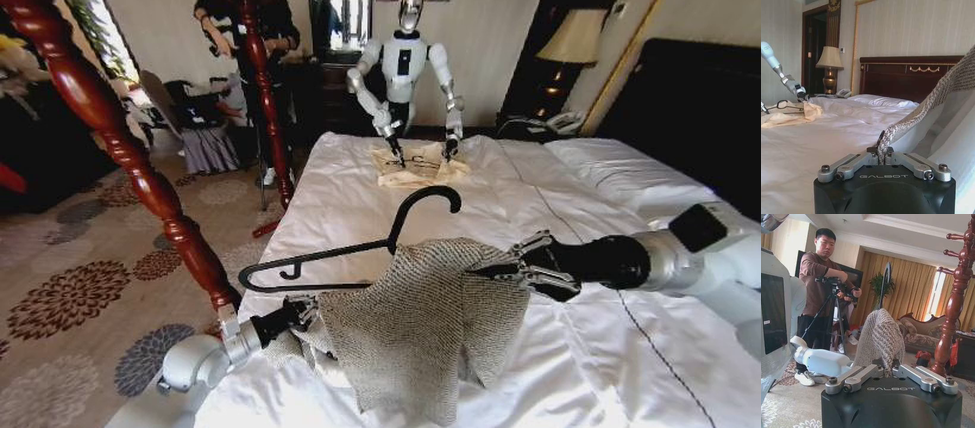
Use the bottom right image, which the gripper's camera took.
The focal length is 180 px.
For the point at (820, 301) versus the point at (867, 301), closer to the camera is the point at (820, 301).
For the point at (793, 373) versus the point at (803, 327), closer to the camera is the point at (803, 327).
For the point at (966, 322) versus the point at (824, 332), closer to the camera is the point at (824, 332).
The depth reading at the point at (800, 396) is 1.78 m.
